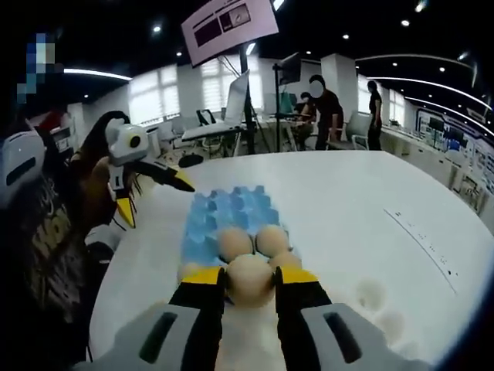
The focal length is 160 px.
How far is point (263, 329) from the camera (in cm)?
10.5
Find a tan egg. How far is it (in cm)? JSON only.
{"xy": [251, 286], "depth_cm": 9.0}
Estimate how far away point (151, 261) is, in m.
0.202
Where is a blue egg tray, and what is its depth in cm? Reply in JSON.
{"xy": [248, 209], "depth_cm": 25.3}
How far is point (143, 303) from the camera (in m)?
0.137
